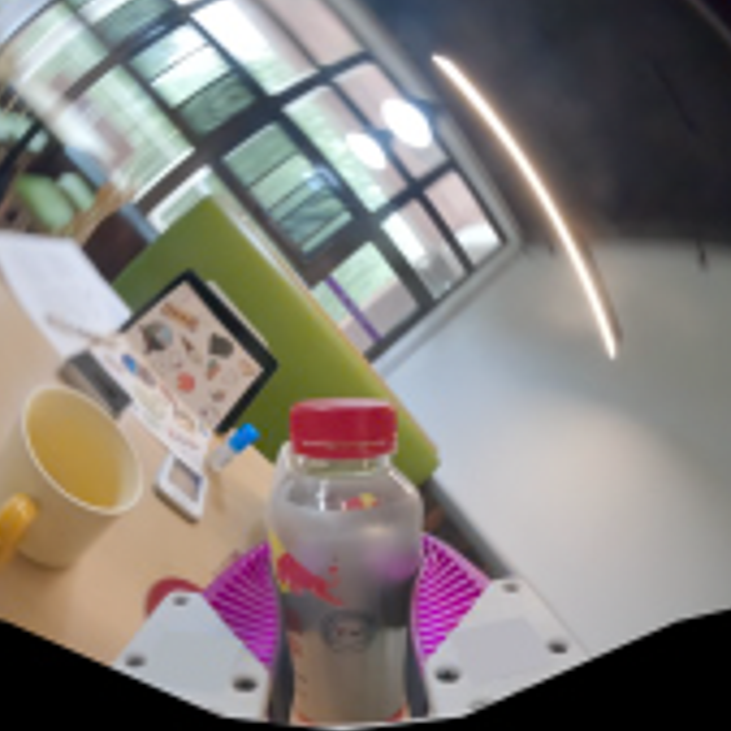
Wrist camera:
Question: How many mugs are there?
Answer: Just one.

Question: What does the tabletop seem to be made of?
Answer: The tabletop seems to be made of light-coloured wood.

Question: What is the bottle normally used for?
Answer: Holding a drink.

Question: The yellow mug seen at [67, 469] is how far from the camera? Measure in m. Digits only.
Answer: 0.20

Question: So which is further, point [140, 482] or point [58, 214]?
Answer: point [58, 214]

